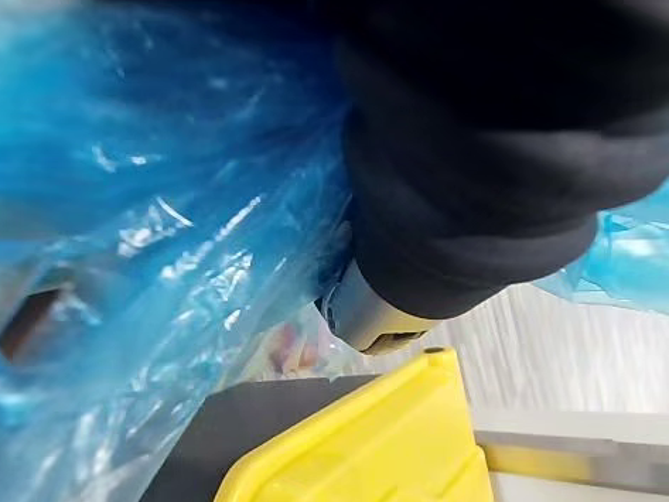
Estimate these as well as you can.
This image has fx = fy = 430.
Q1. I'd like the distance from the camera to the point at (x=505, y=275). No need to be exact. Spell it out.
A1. Eight centimetres

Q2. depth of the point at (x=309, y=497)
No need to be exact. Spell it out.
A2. Twenty-seven centimetres

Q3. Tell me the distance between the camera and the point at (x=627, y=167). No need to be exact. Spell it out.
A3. Six centimetres

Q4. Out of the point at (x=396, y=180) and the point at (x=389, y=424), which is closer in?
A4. The point at (x=396, y=180)

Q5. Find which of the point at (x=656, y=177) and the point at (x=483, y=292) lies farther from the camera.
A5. The point at (x=483, y=292)

